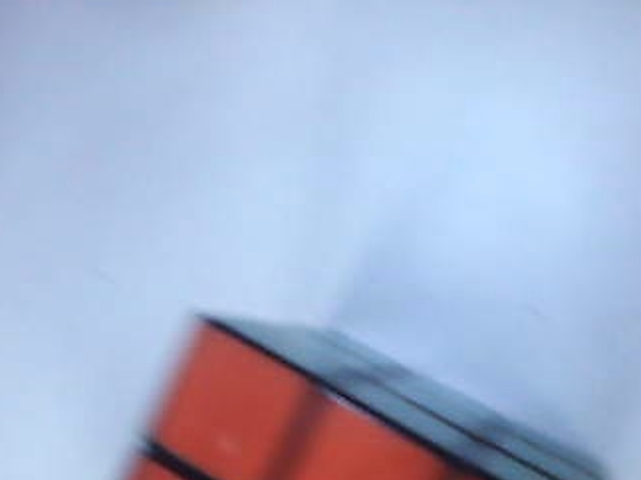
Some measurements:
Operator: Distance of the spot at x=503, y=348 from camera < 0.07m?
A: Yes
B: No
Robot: B
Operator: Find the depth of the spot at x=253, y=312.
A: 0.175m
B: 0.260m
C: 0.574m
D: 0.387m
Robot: A
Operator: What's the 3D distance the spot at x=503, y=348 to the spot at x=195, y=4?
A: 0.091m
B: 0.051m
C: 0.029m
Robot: A
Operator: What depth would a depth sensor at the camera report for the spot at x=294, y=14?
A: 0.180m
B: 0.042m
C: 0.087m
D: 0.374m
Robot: A
